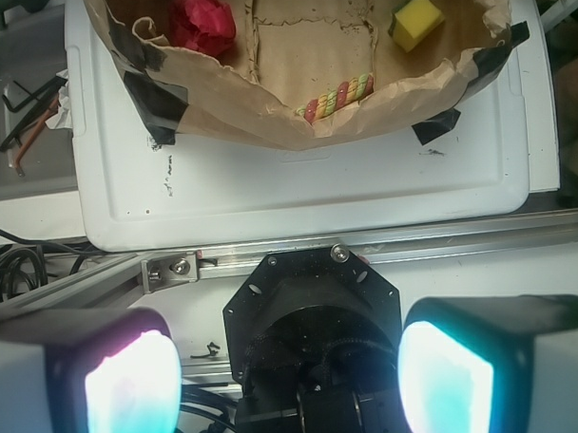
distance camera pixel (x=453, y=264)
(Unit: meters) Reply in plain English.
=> The distance from the camera to pixel (x=453, y=264) is 0.265 m.
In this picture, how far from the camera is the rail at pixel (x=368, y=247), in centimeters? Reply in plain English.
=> From the lens, the rail at pixel (x=368, y=247) is about 26.2 cm away.
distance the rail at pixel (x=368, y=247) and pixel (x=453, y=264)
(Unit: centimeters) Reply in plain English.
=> Going straight from the rail at pixel (x=368, y=247) to pixel (x=453, y=264) covers 7.5 cm.
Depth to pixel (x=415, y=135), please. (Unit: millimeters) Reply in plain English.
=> The camera is separated from pixel (x=415, y=135) by 255 mm.
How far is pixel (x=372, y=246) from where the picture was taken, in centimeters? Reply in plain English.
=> Pixel (x=372, y=246) has a depth from the camera of 26.3 cm.
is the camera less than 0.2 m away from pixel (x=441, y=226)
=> No.
